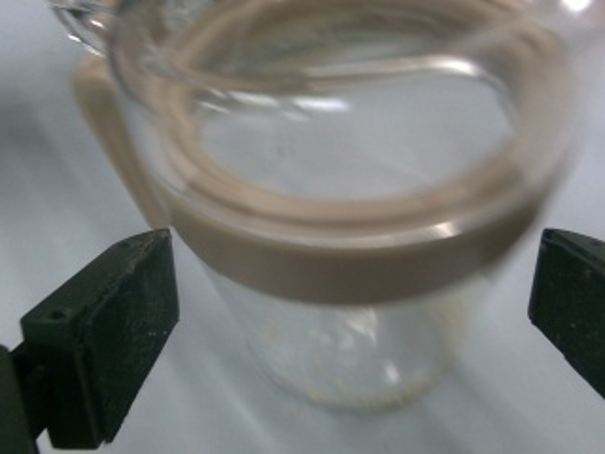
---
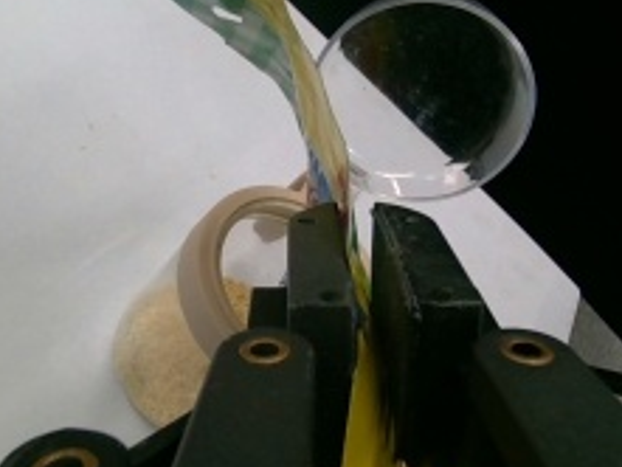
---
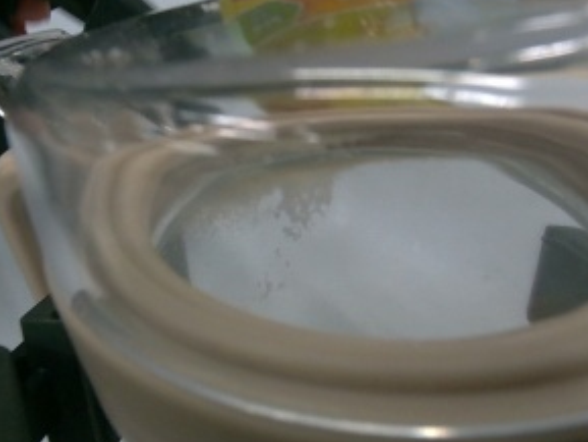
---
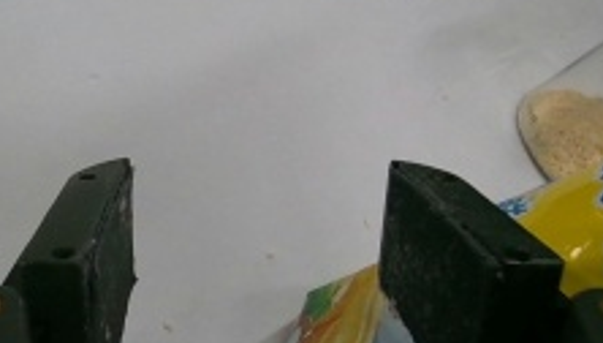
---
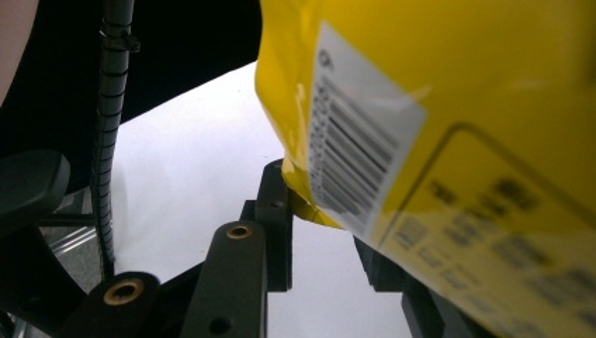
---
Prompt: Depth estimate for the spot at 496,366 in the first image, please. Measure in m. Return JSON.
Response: {"answer_m": 0.126}

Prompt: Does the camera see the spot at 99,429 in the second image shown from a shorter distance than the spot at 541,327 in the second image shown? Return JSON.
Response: {"answer": true}

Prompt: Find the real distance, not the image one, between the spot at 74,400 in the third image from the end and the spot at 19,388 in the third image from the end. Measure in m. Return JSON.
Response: {"answer_m": 0.011}

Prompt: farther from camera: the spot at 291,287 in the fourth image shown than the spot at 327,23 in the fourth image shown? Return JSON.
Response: {"answer": false}

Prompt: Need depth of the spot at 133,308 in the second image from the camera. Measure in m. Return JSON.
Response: {"answer_m": 0.282}

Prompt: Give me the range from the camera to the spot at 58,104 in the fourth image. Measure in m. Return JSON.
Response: {"answer_m": 0.197}

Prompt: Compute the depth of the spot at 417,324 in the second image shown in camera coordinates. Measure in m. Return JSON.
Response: {"answer_m": 0.080}

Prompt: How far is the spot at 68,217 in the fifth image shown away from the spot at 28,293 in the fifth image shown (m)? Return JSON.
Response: {"answer_m": 1.055}

